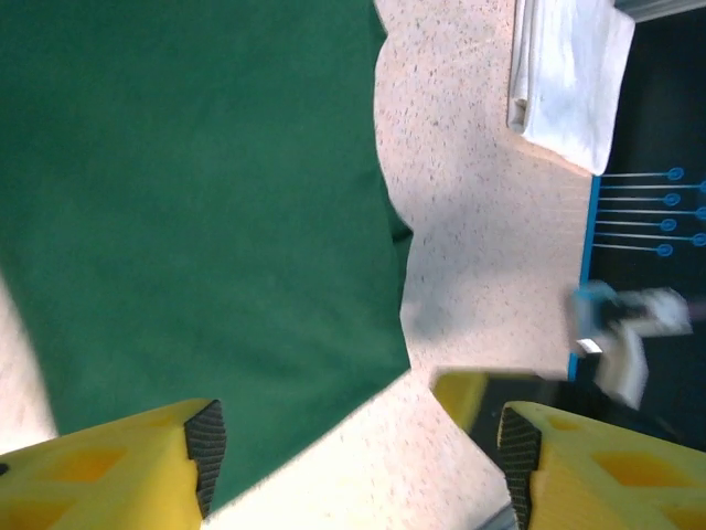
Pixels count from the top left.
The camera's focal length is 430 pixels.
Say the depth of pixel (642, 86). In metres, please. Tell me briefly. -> The depth of pixel (642, 86) is 0.645 m.
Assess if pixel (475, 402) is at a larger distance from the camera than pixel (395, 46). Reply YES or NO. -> NO.
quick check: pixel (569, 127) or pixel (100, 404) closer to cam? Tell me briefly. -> Comparing pixel (569, 127) with pixel (100, 404), the nearer to the camera is pixel (100, 404).
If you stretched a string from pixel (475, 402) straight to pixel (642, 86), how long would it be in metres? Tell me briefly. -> From pixel (475, 402) to pixel (642, 86) it is 0.652 m.
